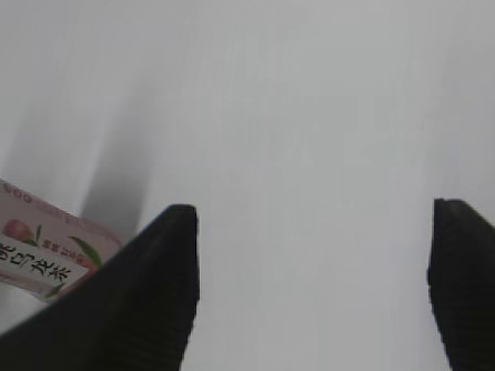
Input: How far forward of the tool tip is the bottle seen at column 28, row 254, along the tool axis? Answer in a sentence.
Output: Only counting the approach direction, the bottle seen at column 28, row 254 is forward of the fingertip plane by 173 millimetres.
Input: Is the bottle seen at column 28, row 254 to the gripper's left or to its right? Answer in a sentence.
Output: The bottle seen at column 28, row 254 lies to the gripper's left.
